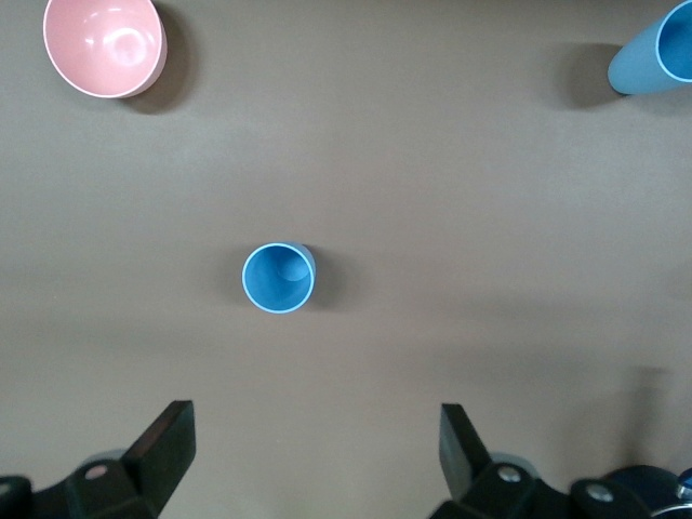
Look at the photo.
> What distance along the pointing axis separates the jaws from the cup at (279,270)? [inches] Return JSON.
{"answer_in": 15.9}
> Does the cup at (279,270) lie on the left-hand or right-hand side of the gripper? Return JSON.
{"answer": "left"}
